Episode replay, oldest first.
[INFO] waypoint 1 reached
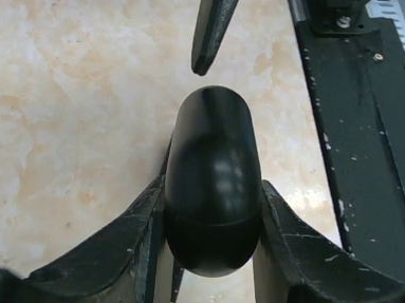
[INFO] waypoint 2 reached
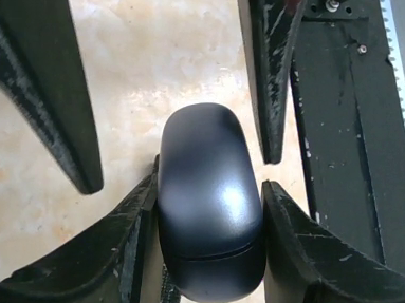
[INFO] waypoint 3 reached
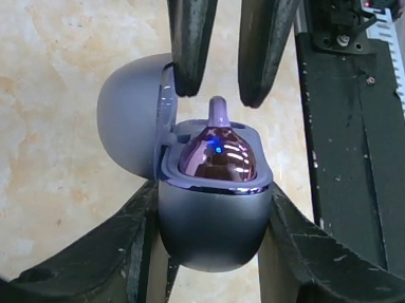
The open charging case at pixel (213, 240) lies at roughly 0.103m from the camera.
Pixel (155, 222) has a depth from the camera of 0.118m.
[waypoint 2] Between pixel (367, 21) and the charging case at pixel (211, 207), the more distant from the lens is pixel (367, 21).
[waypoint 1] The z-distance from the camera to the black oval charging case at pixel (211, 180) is 0.106m.
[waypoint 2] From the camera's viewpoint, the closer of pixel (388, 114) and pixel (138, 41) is pixel (138, 41).
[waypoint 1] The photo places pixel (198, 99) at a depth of 0.139m.
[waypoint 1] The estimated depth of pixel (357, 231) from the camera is 0.389m.
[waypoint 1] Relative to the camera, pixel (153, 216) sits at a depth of 0.108m.
